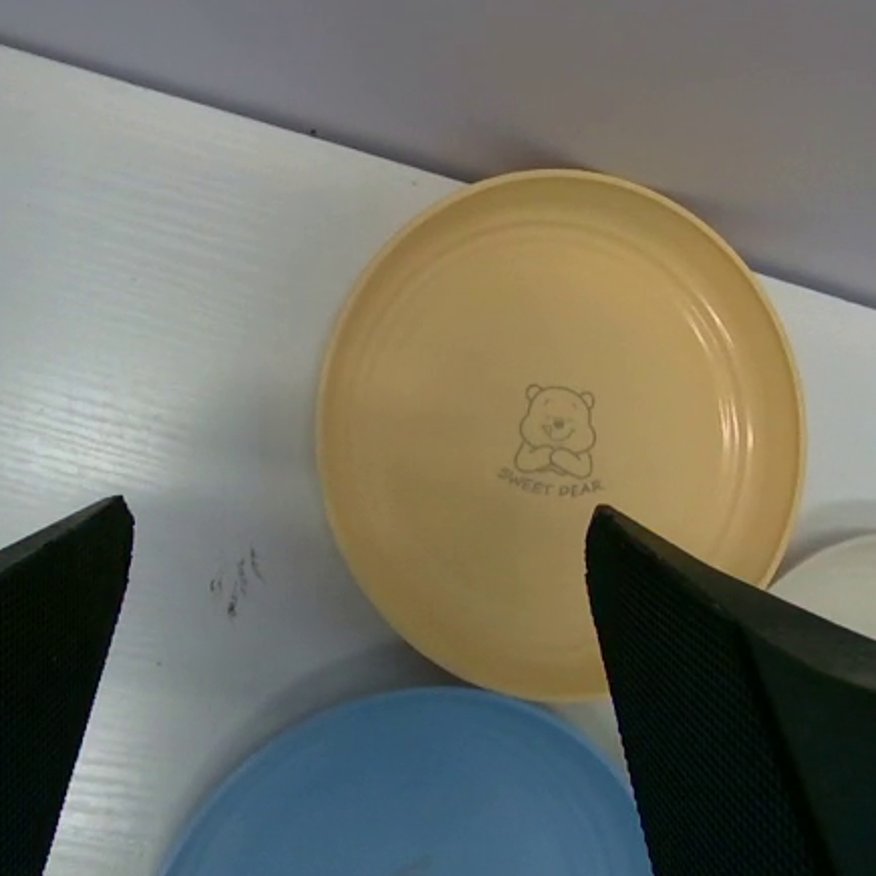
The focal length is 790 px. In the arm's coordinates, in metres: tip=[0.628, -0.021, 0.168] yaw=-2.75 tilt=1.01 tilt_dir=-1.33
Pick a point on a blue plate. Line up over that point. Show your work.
Blue plate: pixel (409, 798)
Spot straight below the gripper: (283, 509)
Gap right in the image ≈ 0.049 m
Gap up in the image ≈ -0.107 m
Image right, in the arm's axes = (cos(yaw), sin(yaw)) = (cos(-2.75), sin(-2.75)) = (-0.924, -0.382)
Image up, in the arm's axes = (-sin(yaw), cos(yaw)) = (0.382, -0.924)
Move = gap right × image right + gap up × image up = 0.049 × (-0.924, -0.382) + (-0.107) × (0.382, -0.924) = (-0.086, 0.080) m
Goal = tip + move = (0.628, -0.021) + (-0.086, 0.080) = (0.542, 0.059) m
Length of the move = √((-0.086)² + 0.080²) = 0.117 m
Already lined up (within 0.02 m)? 0.117 ≥ 0.02, so no
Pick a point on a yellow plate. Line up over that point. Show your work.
Yellow plate: pixel (560, 425)
Spot straight below the gripper: (283, 509)
Gap right in the image ≈ 0.109 m
Gap up in the image ≈ 0.034 m
Image right, in the arm's axes = (cos(yaw), sin(yaw)) = (cos(-2.75), sin(-2.75)) = (-0.924, -0.382)
Image up, in the arm's axes = (-sin(yaw), cos(yaw)) = (0.382, -0.924)
Move = gap right × image right + gap up × image up = 0.109 × (-0.924, -0.382) + 0.034 × (0.382, -0.924) = (-0.088, -0.073) m
Goal = tip + move = (0.628, -0.021) + (-0.088, -0.073) = (0.540, -0.094) m
Length of the move = √((-0.088)² + (-0.073)²) = 0.114 m
Already lined up (within 0.02 m)? 0.114 ≥ 0.02, so no
